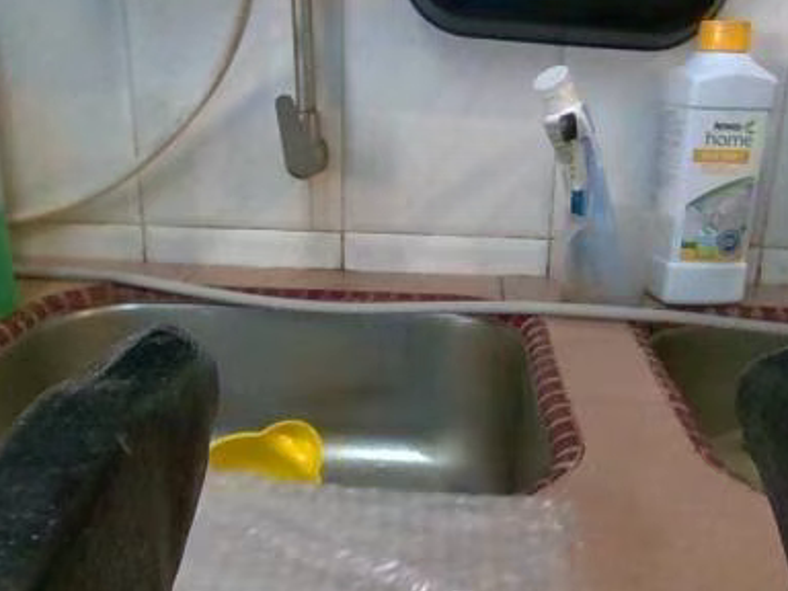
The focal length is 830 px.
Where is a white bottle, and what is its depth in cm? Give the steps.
Pixel: (719, 93)
Opposite edges: (660, 157), (758, 167)
Size in the image = √((758 - 660)² + (167 - 157)²) = 99 px
Real size ≈ 7.5 cm
Distance = focal length × real size / size in the image = 830 × 7.5 / 99 = 62.9 cm
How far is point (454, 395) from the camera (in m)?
0.69
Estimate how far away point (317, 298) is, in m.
0.70
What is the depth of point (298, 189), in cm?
75.1
